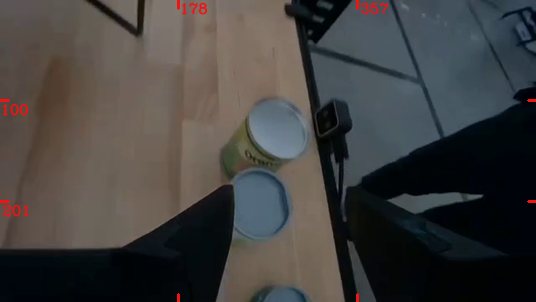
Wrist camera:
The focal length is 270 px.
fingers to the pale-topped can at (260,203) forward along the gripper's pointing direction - 123 millimetres.
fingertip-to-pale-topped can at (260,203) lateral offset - Left 20 millimetres.
